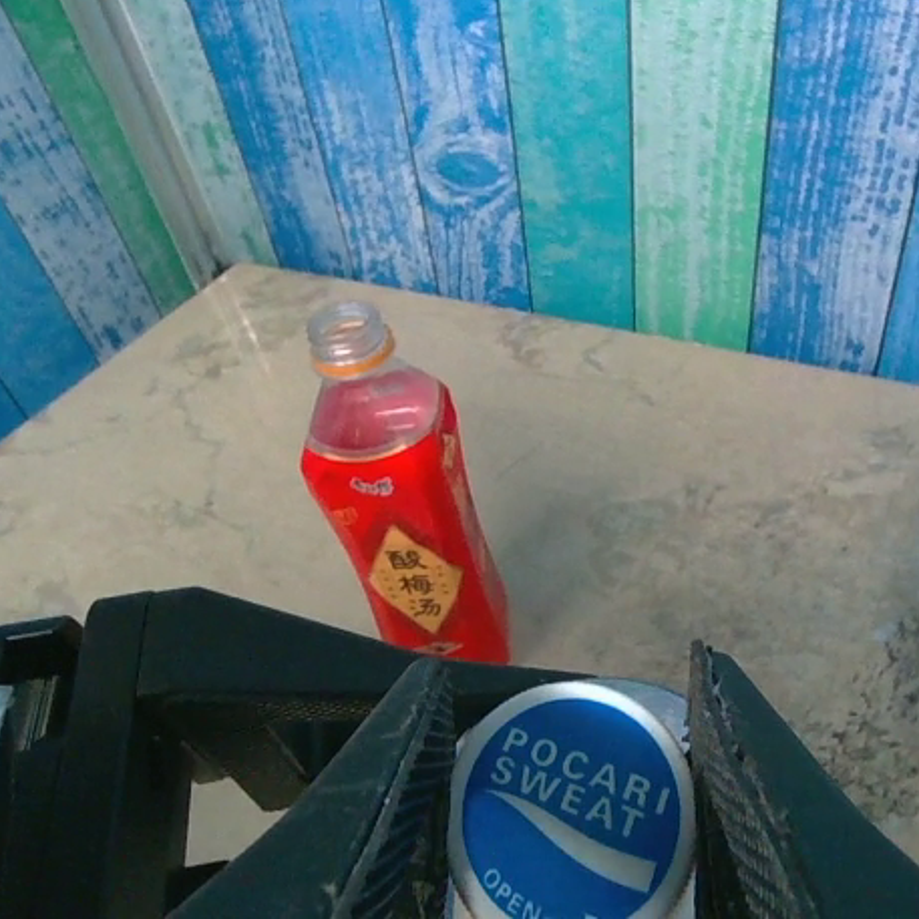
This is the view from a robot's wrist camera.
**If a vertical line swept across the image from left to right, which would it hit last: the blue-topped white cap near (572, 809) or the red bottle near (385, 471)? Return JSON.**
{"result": "the blue-topped white cap"}

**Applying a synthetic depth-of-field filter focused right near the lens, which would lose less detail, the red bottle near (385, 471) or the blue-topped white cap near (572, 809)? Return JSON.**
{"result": "the blue-topped white cap"}

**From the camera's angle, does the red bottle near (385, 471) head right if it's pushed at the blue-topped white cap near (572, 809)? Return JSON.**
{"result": "yes"}

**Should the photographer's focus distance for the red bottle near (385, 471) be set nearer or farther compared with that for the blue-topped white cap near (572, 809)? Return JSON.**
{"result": "farther"}

